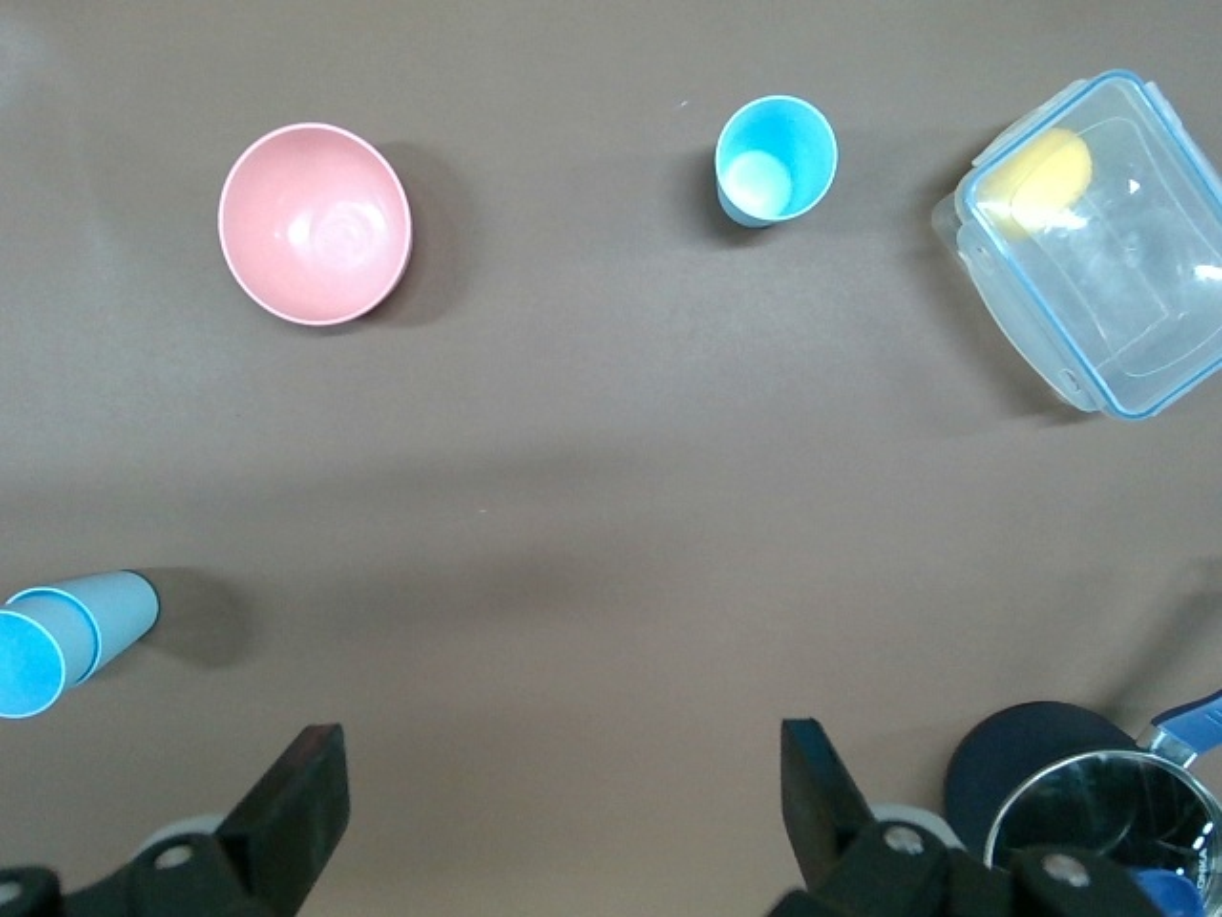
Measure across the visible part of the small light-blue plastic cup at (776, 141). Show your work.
Physical span ≈ 8.8 cm
Endpoints: (776, 96), (776, 222)
Span in pixels = 222 - 96 = 126 px
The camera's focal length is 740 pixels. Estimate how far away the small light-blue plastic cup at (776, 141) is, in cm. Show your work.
Depth = focal length × physical span / span in pixels = 740 × 8.8 / 126 = 51.7 cm
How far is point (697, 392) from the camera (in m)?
0.561
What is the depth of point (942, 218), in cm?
53.1
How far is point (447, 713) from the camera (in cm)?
60.1
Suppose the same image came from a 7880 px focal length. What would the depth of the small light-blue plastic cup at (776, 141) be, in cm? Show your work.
Depth = focal length × physical span / span in pixels = 7880 × 8.8 / 126 = 550.3 cm
